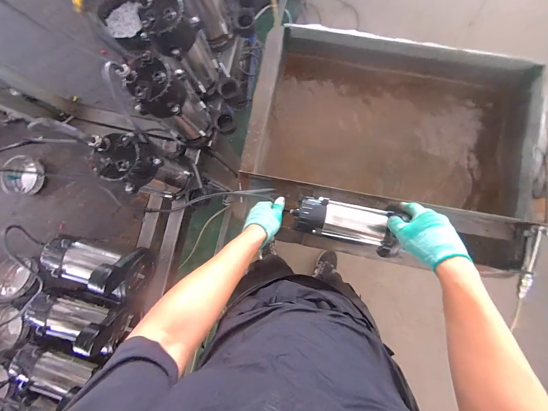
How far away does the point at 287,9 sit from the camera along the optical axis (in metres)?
1.451

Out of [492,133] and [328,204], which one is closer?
[328,204]

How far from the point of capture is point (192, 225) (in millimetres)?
1451

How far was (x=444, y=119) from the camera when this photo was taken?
2.314 feet

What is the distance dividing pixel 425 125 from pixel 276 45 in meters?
0.488

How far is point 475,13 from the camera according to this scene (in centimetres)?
136.0

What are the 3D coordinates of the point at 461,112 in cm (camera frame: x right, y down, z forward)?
(54.6, -26.9, 69.9)

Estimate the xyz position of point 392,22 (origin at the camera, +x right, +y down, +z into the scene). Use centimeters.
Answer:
(76.5, -118.0, 154.8)

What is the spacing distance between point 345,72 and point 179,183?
60.4cm

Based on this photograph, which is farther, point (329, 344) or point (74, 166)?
point (74, 166)

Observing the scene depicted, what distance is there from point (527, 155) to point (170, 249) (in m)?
0.946

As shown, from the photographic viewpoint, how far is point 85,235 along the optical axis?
2.175 feet

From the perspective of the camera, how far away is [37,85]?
22.77 inches

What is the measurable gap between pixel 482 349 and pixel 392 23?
75.08 inches

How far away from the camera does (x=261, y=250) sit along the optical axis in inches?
51.63

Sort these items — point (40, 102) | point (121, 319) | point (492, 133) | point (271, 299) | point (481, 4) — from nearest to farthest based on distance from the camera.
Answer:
point (271, 299)
point (121, 319)
point (40, 102)
point (492, 133)
point (481, 4)

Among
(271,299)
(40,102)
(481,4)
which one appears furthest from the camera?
(481,4)

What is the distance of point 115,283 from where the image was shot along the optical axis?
500 millimetres

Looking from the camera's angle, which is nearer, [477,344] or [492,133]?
[477,344]

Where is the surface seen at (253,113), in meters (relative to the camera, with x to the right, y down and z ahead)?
(-0.054, -0.247, 0.643)

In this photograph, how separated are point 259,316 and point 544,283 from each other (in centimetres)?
197.0

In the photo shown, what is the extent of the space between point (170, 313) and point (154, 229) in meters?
0.360

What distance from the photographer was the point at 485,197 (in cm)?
70.0
